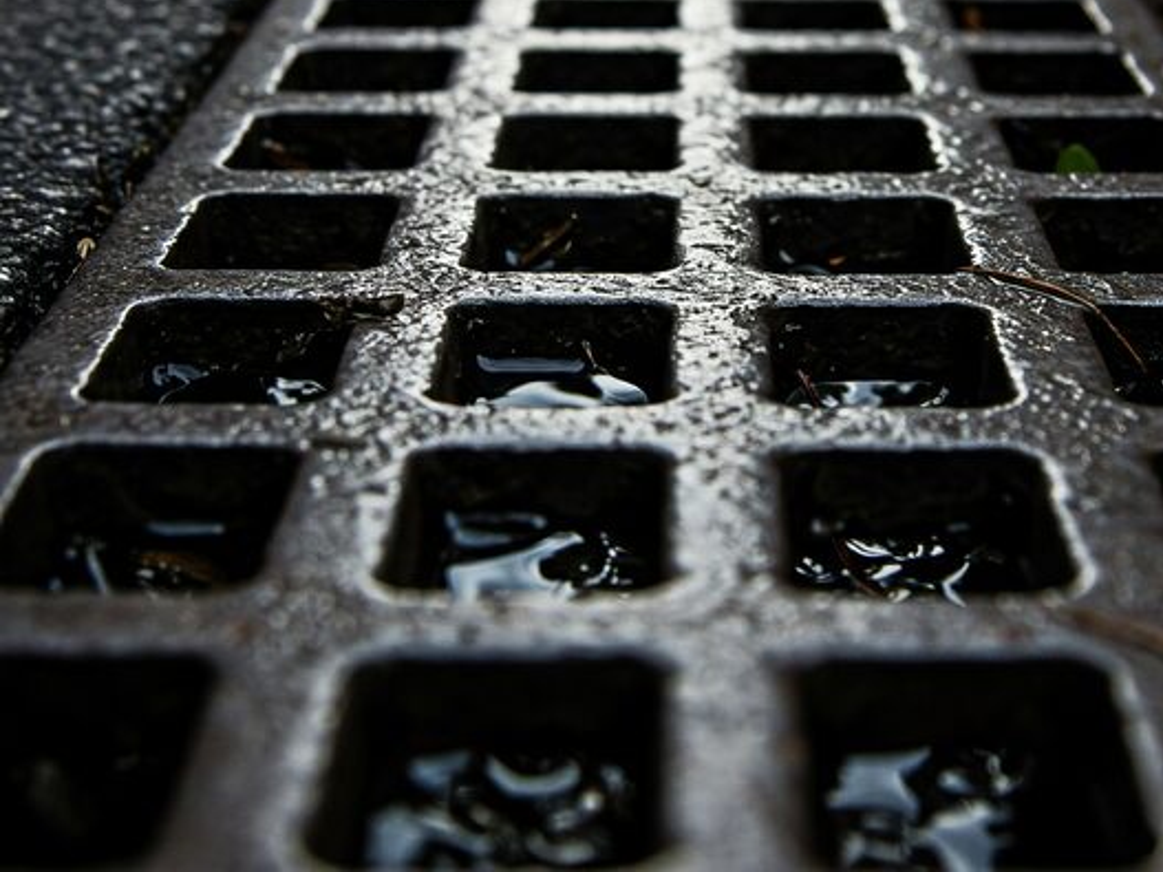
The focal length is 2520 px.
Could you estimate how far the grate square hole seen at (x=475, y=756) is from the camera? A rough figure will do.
19cm
